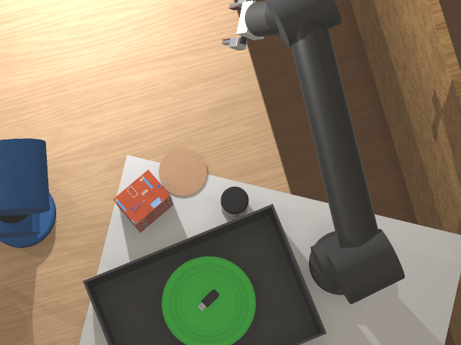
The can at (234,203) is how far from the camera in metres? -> Somewhere near 2.97 m.
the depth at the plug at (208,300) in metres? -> It's about 3.07 m away.
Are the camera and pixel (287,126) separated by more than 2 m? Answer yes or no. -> yes
